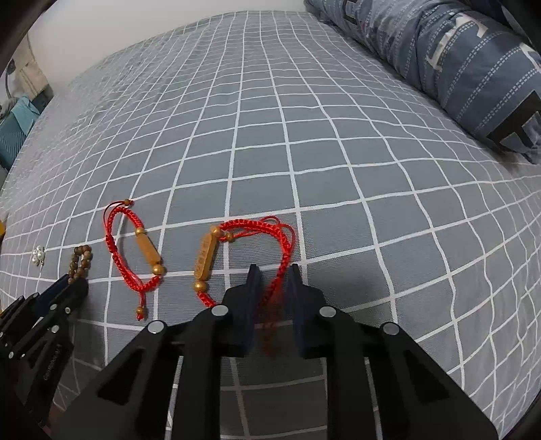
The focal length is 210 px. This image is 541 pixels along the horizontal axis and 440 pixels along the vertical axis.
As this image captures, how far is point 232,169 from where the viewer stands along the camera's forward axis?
166mm

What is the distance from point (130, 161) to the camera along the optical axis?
18.6 centimetres

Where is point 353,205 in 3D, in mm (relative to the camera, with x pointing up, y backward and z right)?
(11, -141, 55)

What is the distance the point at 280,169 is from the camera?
163mm

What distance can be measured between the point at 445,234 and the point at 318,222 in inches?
4.04

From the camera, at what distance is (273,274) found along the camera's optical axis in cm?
11.9

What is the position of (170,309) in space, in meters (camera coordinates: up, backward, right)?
(-0.055, -0.108, -0.065)

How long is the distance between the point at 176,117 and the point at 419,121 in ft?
1.08

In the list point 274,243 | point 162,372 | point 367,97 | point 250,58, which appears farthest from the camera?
point 250,58

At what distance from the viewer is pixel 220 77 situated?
0.29m

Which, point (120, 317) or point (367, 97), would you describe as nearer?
point (120, 317)

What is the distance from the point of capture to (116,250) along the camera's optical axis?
0.391ft

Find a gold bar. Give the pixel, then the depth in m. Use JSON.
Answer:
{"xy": [206, 254], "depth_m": 0.121}

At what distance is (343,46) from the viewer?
1.299 ft

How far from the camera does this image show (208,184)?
15.9cm

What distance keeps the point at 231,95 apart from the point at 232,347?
28.9 cm

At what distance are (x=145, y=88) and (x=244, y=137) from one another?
344 mm

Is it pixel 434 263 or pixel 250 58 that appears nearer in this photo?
pixel 434 263
